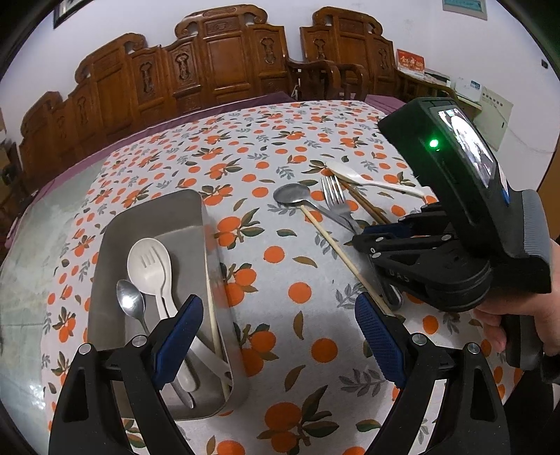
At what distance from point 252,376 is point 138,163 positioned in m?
0.482

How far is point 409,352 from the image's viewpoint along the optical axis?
0.219 feet

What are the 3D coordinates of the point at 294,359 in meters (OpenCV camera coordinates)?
(0.012, 0.097, 0.152)

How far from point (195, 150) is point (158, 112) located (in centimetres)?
92.0

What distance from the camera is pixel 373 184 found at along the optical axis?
0.934ft

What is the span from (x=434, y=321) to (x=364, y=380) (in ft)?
0.298

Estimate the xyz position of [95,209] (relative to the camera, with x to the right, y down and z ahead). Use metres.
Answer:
(-0.354, -0.055, 0.299)

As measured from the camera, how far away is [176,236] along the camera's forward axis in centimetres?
23.7

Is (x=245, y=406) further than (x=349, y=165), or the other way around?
(x=349, y=165)

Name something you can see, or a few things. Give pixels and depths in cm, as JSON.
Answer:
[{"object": "small metal spoon", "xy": [130, 301], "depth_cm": 16.8}, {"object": "orange-print cloth", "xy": [280, 147], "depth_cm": 36.7}, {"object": "white spork", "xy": [151, 263], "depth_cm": 19.1}, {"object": "metal tray", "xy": [189, 217], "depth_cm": 23.4}]

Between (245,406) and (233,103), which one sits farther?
(233,103)

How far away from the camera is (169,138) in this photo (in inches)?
18.21

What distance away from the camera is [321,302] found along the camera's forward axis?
0.183 meters

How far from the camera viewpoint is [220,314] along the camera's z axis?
0.136m

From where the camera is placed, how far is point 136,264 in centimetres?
18.8

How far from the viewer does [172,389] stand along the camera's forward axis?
0.432 feet

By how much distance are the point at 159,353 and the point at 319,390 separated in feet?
0.415

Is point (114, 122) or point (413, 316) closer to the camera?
point (413, 316)
